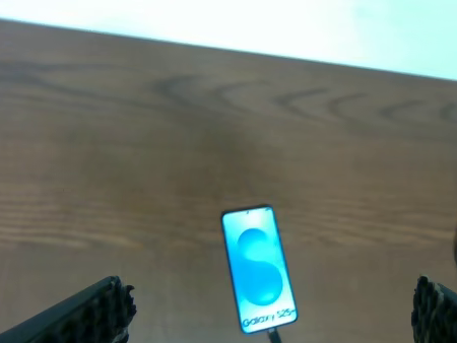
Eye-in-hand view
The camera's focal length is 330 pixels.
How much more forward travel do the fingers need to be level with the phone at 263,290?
25.1 centimeters
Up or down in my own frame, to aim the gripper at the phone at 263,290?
down
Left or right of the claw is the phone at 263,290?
left
